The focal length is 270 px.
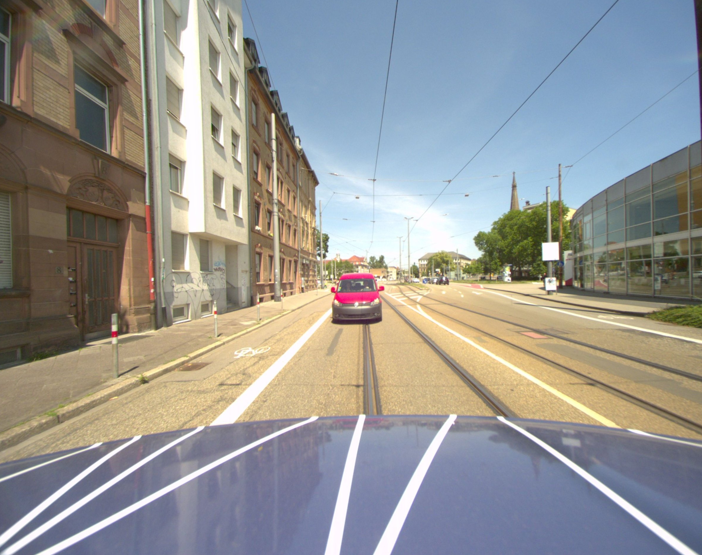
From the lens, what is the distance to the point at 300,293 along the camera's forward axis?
2826 cm

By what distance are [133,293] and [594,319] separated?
15.6 metres

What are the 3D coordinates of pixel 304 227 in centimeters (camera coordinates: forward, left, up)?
(3062, 526, 557)

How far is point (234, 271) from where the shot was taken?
14.6 metres

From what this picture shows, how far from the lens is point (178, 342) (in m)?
7.61

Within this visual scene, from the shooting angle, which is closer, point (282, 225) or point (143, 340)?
point (143, 340)

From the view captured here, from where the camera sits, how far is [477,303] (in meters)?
15.9

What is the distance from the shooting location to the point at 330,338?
305 inches

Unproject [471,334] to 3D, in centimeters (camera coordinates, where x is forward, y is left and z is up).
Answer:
(745, -341, -163)

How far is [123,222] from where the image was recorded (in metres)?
7.98

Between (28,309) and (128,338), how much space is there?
8.11ft

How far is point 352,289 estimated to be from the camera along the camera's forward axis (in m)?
12.1

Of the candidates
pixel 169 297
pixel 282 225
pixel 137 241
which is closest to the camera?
pixel 137 241

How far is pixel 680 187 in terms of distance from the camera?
12004 millimetres

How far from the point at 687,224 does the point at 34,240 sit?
22653mm

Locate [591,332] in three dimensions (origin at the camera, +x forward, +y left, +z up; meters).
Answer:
(7.27, -6.77, -1.55)

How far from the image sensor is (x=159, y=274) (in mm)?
8959

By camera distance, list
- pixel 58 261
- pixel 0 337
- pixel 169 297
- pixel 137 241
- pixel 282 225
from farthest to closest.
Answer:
pixel 282 225, pixel 169 297, pixel 137 241, pixel 58 261, pixel 0 337

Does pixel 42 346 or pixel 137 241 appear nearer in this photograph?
pixel 42 346

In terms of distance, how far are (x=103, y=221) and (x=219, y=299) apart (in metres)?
5.84

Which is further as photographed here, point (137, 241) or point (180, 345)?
point (137, 241)

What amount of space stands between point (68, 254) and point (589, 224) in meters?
29.0

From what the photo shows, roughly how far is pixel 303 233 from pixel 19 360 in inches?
1057
